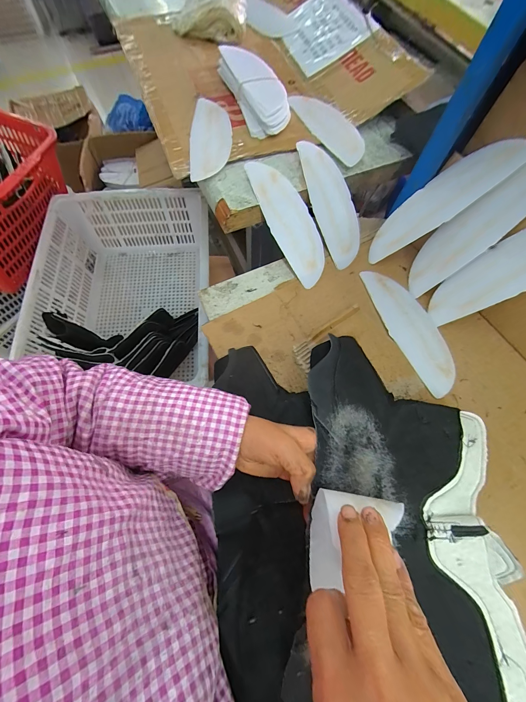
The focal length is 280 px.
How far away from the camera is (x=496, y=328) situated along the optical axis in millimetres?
436

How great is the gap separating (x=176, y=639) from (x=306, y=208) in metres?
0.531

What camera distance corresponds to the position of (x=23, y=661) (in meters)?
0.129

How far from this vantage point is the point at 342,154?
19.27 inches

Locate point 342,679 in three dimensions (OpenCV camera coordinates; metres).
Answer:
(0.037, 0.154, 0.132)

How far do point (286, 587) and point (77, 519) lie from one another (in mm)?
247

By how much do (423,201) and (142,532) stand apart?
1.758 ft

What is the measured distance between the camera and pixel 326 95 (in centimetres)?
54.6

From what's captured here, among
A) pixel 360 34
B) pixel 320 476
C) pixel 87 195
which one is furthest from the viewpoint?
pixel 87 195

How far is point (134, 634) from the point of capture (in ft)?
0.573

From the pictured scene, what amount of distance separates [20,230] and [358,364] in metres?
0.858

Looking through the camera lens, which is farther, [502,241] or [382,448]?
[502,241]

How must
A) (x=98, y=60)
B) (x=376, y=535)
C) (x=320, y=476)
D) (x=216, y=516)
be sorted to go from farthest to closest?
(x=98, y=60) > (x=216, y=516) > (x=320, y=476) > (x=376, y=535)

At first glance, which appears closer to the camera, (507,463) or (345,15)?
(507,463)

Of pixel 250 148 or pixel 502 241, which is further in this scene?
pixel 250 148

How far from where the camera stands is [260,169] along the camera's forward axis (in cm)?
46.5

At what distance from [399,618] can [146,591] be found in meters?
0.164

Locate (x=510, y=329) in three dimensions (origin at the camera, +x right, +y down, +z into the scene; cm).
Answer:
(37.3, -3.3, 42.5)

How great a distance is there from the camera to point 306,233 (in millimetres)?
461

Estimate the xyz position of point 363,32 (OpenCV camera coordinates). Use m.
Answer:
(0.195, -0.615, 0.546)

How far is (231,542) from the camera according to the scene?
1.071 feet

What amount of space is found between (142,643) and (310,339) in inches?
13.43

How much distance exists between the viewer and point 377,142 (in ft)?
1.685
